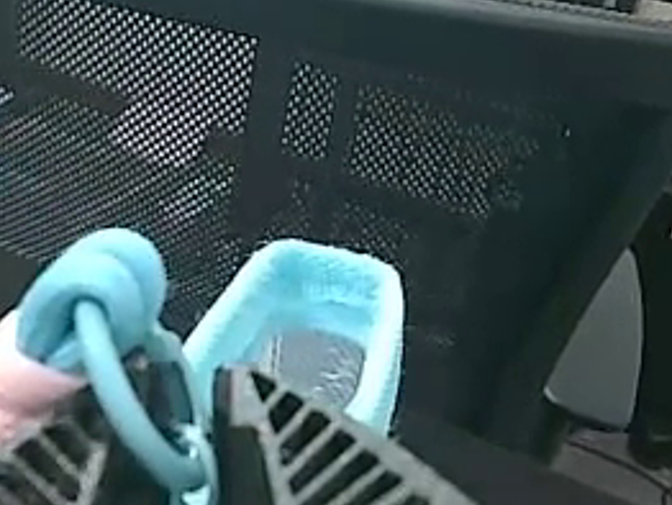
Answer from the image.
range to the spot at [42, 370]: 12.5 cm
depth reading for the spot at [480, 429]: 63.4 cm
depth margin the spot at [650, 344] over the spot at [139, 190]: 102.5 cm
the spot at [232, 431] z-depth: 12.4 cm
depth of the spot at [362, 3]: 45.7 cm
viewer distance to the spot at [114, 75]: 52.4 cm
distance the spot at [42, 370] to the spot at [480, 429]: 52.7 cm
